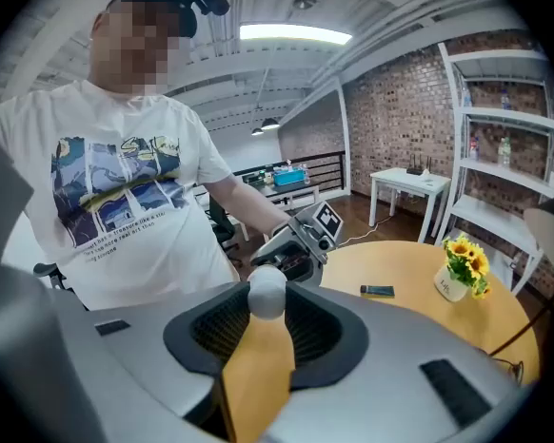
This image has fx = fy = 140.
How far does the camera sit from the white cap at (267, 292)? around 0.10 m
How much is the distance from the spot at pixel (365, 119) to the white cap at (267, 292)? around 3.25 m
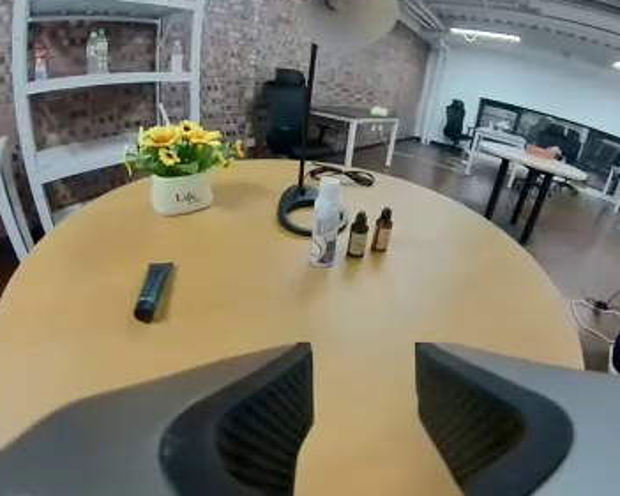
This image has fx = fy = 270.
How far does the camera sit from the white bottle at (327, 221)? around 0.38 m
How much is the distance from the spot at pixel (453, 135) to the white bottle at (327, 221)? around 5.79 m
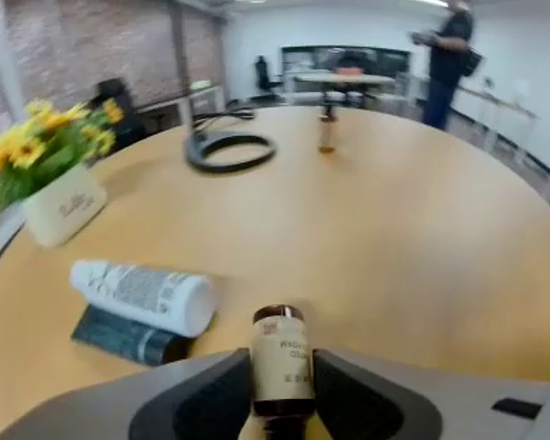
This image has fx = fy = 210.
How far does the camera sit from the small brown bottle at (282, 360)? around 0.09 m
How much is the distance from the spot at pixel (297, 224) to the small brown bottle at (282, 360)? around 0.13 m
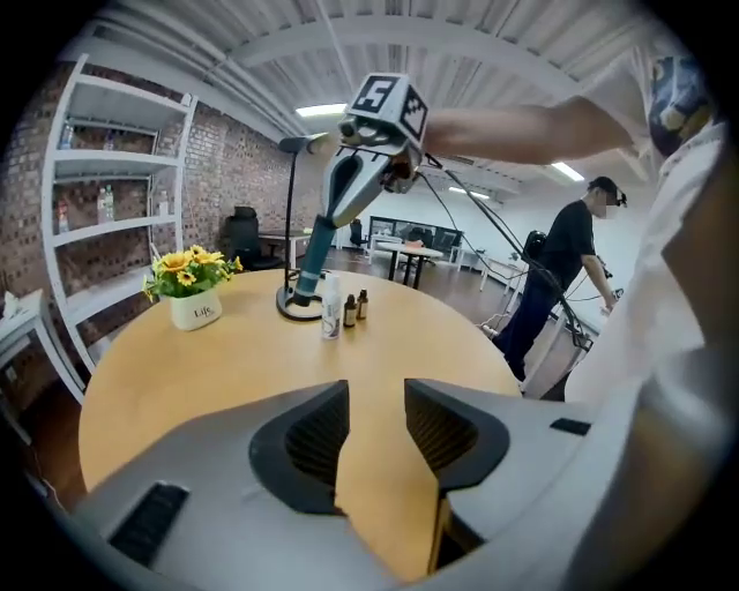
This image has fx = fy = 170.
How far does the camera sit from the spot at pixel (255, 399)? around 0.20 m
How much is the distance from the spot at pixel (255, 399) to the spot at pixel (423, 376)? around 0.28 m
